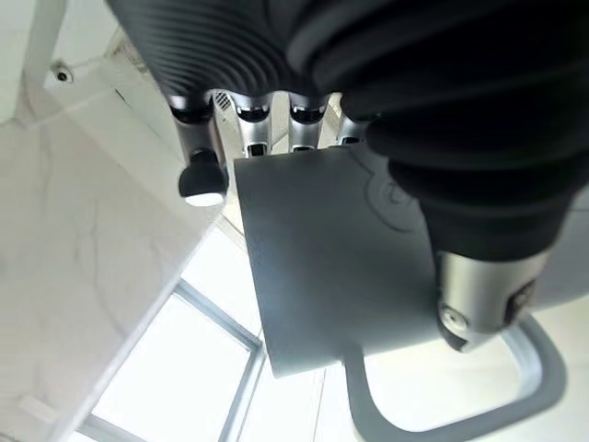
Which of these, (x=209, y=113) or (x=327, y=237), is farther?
(x=209, y=113)

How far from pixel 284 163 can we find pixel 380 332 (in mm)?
67

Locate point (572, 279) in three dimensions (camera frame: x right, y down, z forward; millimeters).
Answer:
(102, 16, 105)

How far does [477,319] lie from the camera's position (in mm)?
79

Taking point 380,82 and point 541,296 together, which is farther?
point 541,296

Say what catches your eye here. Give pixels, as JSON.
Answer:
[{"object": "mug handle", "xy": [467, 427]}]

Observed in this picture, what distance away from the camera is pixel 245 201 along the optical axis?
0.10 meters

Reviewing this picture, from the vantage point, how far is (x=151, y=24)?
6.1cm

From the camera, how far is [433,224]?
0.07m

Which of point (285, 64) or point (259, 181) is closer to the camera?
point (285, 64)

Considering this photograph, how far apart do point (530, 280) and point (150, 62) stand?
0.368 feet

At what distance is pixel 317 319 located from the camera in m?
0.09

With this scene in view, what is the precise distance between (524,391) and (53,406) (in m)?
1.09

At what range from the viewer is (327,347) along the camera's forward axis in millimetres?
92

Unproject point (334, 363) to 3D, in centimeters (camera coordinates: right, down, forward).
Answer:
(1.2, 4.1, 9.4)

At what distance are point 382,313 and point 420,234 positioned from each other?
29mm

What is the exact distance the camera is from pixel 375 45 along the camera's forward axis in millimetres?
48

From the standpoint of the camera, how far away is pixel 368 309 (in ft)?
0.30
